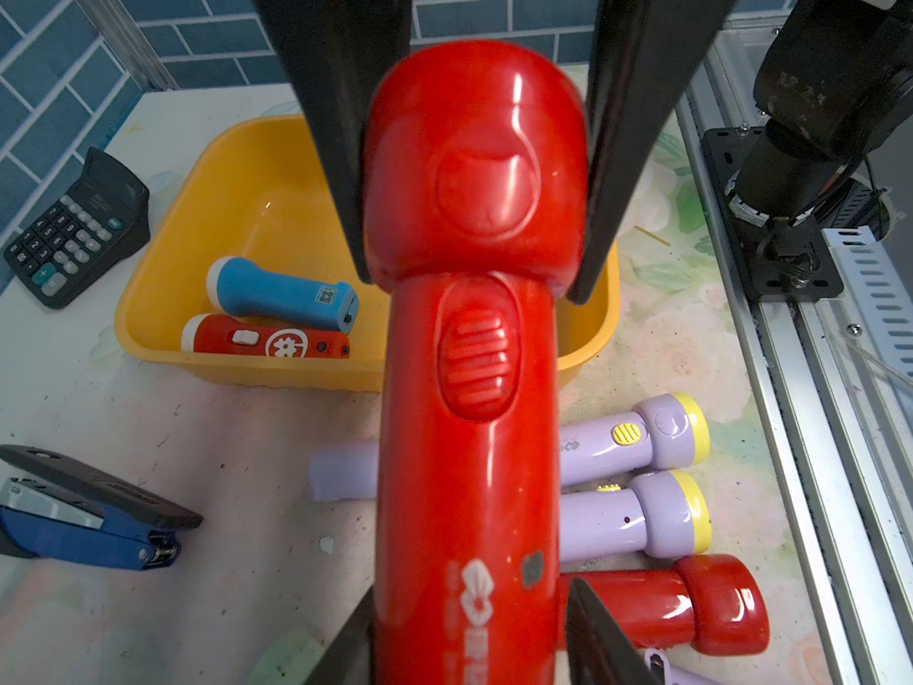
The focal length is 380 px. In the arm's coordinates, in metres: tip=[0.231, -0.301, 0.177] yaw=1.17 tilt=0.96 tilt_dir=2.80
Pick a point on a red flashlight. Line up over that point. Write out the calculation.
Red flashlight: pixel (470, 415)
Going straight down, the gripper lands at: (477, 584)
Error right in the image ≈ 0.003 m
Error up in the image ≈ 0.023 m
Image right, in the arm's axes = (cos(yaw), sin(yaw)) = (cos(1.17), sin(1.17)) = (0.390, 0.921)
Image up, in the arm's axes = (-sin(yaw), cos(yaw)) = (-0.921, 0.390)
Move = error right × image right + error up × image up = 0.003 × (0.390, 0.921) + 0.023 × (-0.921, 0.390) = (-0.020, 0.012) m
New position = tip + move = (0.231, -0.301) + (-0.020, 0.012) = (0.211, -0.289) m
Distance to move = √((-0.020)² + 0.012²) = 0.023 m
Lined up to begin with (within 0.02 m)? 0.023 ≥ 0.02, so no
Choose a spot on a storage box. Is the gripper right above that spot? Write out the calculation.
Storage box: pixel (168, 237)
Going straight down, the gripper lands at: (477, 584)
Error right in the image ≈ -0.251 m
Error up in the image ≈ 0.227 m
Image right, in the arm's axes = (cos(yaw), sin(yaw)) = (cos(1.17), sin(1.17)) = (0.390, 0.921)
Image up, in the arm's axes = (-sin(yaw), cos(yaw)) = (-0.921, 0.390)
Move = error right × image right + error up × image up = -0.251 × (0.390, 0.921) + 0.227 × (-0.921, 0.390) = (-0.307, -0.143) m
New position = tip + move = (0.231, -0.301) + (-0.307, -0.143) = (-0.076, -0.444) m
Distance to move = √((-0.307)² + (-0.143)²) = 0.339 m
Lined up (within 0.02 m)? 0.339 ≥ 0.02, so no
